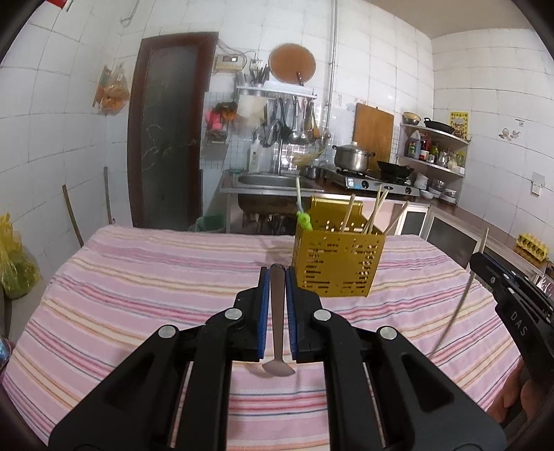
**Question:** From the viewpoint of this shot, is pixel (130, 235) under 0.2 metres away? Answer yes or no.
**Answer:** No.

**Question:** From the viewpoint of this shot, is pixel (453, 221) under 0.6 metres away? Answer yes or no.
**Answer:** No.

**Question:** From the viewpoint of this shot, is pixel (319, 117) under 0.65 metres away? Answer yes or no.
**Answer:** No.

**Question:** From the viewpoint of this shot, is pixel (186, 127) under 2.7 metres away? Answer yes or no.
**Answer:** Yes.

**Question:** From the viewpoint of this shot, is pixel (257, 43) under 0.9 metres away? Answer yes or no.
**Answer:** No.

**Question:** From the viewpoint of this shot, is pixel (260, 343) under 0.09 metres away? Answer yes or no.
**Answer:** Yes.

